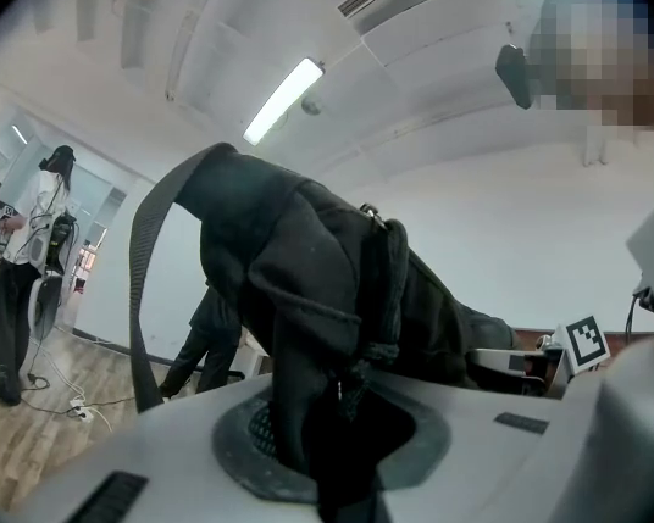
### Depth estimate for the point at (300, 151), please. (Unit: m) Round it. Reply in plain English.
The point at (300, 151) appears at a camera distance of 2.2 metres.

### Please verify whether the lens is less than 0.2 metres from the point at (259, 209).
yep

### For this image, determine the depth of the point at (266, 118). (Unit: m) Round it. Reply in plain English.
The camera sees the point at (266, 118) at a depth of 1.5 metres.

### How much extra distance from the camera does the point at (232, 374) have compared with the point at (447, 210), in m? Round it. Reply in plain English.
Seen from the camera, the point at (232, 374) lies further off than the point at (447, 210) by about 0.8 metres.

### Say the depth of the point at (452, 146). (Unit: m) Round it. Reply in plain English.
The camera sees the point at (452, 146) at a depth of 1.5 metres.

